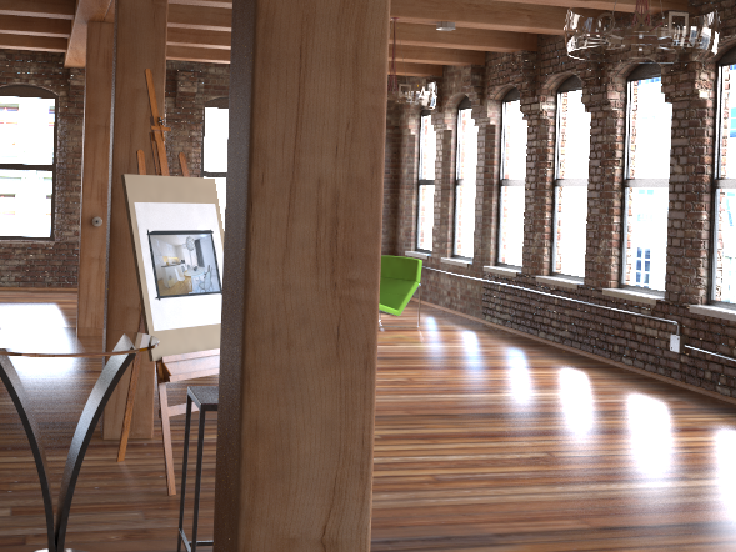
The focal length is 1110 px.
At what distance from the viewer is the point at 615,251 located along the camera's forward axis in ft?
34.8

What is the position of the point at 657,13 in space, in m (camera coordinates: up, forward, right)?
(1.32, 5.50, 1.46)

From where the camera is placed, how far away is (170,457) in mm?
5508

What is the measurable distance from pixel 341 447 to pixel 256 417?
0.20m

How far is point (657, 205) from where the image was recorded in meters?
9.99

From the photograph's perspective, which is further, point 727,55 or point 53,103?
point 53,103

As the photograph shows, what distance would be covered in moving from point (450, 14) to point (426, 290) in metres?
5.91

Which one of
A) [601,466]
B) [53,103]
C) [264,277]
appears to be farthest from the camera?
[53,103]

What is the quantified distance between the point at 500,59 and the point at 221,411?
10.9 meters

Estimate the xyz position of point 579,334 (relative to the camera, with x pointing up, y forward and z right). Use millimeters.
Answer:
(-571, 11078, 2096)

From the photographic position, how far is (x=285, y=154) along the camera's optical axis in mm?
2279

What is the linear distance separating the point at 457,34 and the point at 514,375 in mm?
4006

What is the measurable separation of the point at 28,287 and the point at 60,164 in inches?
69.4

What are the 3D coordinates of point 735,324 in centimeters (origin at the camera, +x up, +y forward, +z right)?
(-37, 861, 283)

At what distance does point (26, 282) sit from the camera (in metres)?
15.2

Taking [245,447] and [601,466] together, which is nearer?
[245,447]

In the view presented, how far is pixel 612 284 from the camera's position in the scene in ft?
34.8

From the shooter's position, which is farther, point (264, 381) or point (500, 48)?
point (500, 48)

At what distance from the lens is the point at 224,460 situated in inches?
97.2

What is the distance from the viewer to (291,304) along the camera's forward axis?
7.57ft

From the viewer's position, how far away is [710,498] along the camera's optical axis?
582 centimetres

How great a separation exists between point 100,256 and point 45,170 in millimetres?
5100

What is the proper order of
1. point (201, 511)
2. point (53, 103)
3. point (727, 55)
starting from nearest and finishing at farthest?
point (201, 511), point (727, 55), point (53, 103)
